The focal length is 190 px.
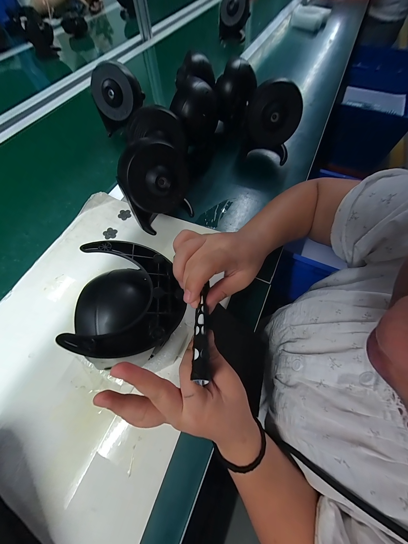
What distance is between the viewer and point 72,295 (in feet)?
1.07

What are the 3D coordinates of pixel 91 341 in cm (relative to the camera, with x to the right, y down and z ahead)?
(-8.9, 5.5, 15.4)

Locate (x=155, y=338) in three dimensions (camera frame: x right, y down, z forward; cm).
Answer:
(-4.3, 5.9, 17.3)

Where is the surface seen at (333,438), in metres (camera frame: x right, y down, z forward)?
(0.119, 0.153, 0.178)

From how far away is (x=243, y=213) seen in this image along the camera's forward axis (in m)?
0.40

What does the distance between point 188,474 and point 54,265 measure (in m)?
0.37

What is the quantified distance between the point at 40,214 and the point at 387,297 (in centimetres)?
58.2

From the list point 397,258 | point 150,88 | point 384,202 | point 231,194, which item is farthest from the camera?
point 150,88

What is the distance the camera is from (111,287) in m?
0.22

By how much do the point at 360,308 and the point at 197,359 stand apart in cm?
17.6

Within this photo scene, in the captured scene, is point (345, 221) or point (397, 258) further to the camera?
point (345, 221)

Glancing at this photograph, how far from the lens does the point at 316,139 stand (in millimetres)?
526

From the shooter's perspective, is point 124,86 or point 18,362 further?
point 124,86

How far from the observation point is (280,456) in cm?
22.7

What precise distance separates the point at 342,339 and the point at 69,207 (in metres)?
0.53

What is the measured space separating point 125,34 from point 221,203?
1.46 metres

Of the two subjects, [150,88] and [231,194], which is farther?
[150,88]

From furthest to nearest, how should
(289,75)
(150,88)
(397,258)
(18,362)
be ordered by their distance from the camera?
(150,88) > (289,75) > (18,362) > (397,258)

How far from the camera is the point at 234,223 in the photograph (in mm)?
386

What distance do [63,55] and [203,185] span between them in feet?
5.52

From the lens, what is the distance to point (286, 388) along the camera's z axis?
235mm

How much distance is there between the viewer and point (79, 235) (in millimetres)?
379

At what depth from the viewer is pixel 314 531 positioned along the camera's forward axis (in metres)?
0.19
